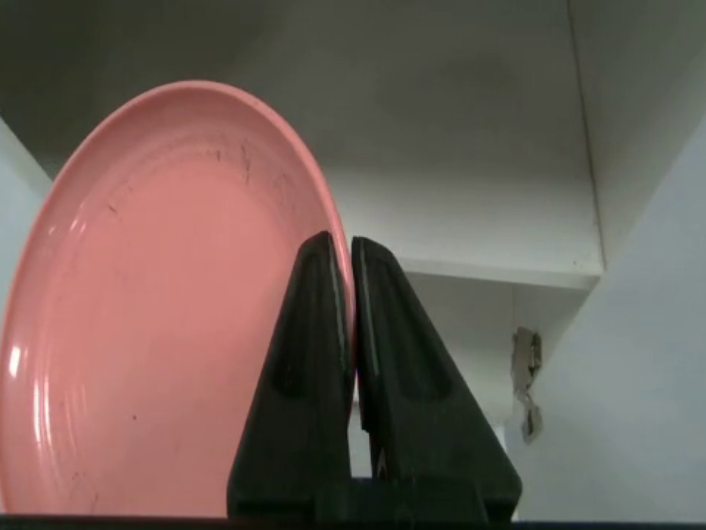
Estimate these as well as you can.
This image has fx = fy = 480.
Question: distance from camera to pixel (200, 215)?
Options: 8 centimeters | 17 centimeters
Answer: 17 centimeters

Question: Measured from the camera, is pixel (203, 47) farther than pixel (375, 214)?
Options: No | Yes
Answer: Yes

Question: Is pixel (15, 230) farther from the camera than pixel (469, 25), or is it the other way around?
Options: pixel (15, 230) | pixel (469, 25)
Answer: pixel (469, 25)

